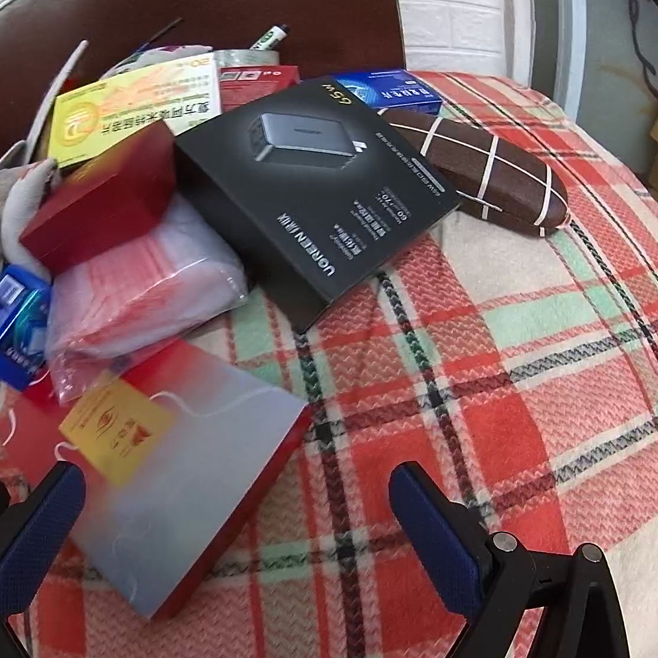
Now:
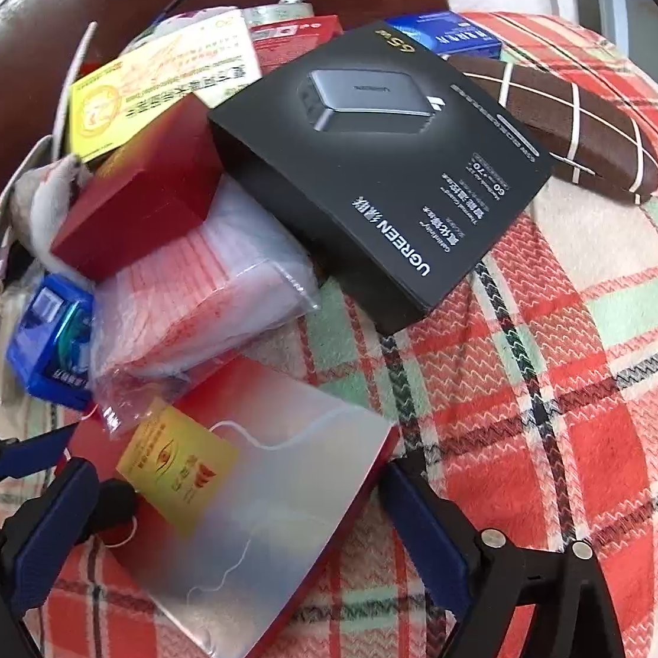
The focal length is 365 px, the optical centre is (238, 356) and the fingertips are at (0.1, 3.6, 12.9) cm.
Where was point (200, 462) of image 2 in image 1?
[138, 424]
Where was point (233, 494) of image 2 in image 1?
[165, 452]
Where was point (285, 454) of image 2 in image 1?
[213, 421]
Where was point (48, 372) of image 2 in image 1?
[2, 348]
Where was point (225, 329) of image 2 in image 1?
[169, 313]
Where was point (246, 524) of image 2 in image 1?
[174, 477]
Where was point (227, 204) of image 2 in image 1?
[178, 216]
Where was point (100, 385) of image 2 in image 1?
[55, 355]
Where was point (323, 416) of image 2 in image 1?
[247, 393]
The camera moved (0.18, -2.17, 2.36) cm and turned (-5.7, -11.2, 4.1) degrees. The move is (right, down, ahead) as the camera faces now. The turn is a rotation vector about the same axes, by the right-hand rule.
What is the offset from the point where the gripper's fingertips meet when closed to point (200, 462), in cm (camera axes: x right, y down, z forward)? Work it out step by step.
Match in image 1: (138, 424)
Lens distortion: small
With the camera's turn undone = (138, 424) rotated by (5.7, 11.2, -4.1) degrees = (216, 390)
Shift in y = 390 − 462 = -72 px
Pixels from centre = 390 − 356 = 34 px
Depth = (focal length × move down − pixels from centre × move ahead) ÷ shift = (365 × (-2.17) − 34 × 2.36) ÷ (-72) = (-792.05 − 80.24) ÷ (-72) = -872.29 ÷ (-72) = 12.1 cm
Right of the camera = (x − centre x) × depth ÷ focal length = (200 − 238) × 12.1 ÷ 365 = -1.3 cm
Down from the camera = (y − centre y) × depth ÷ focal length = (462 − 356) × 12.1 ÷ 365 = 3.5 cm
From the fingertips = (right, down, depth) − fingertips = (-1.3, 3.5, 12.1) − (0.1, 3.6, 12.9) = (-1.4, -0.1, -0.8) cm
Would the fingertips close on that exact spot? yes
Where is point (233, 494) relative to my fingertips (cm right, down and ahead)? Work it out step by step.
Match in image 1: (165, 452)
Lens distortion: small
With the camera's turn undone = (165, 452) rotated by (5.7, 11.2, -4.1) degrees = (244, 415)
Shift in y = 415 − 494 = -79 px
Pixels from centre = 415 − 356 = 59 px
Depth = (focal length × move down − pixels from centre × move ahead) ÷ shift = (365 × (-2.17) − 59 × 2.36) ÷ (-79) = (-792.05 − 139.24) ÷ (-79) = -931.29 ÷ (-79) = 11.8 cm
Right of the camera ≈ -0.2 cm
Down from the camera ≈ 4.7 cm
From the fingertips = (right, down, depth) − fingertips = (-0.2, 4.7, 11.8) − (0.1, 3.6, 12.9) = (-0.3, 1.1, -1.1) cm
Would the fingertips close on that exact spot? yes
